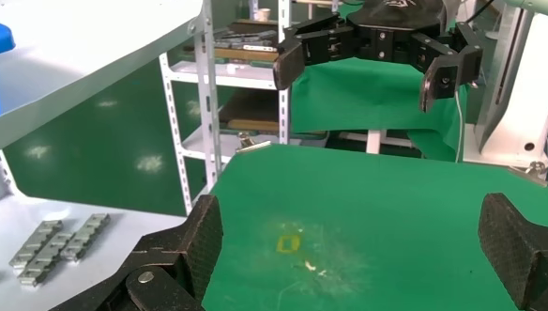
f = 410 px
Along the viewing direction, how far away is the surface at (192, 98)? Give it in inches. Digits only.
117.9
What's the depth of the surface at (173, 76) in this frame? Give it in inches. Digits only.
59.2
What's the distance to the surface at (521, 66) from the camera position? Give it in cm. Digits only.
161.8
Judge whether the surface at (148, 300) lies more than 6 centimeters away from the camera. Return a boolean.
True
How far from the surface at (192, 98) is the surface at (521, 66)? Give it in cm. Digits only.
210.7
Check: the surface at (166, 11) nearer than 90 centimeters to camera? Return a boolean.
True
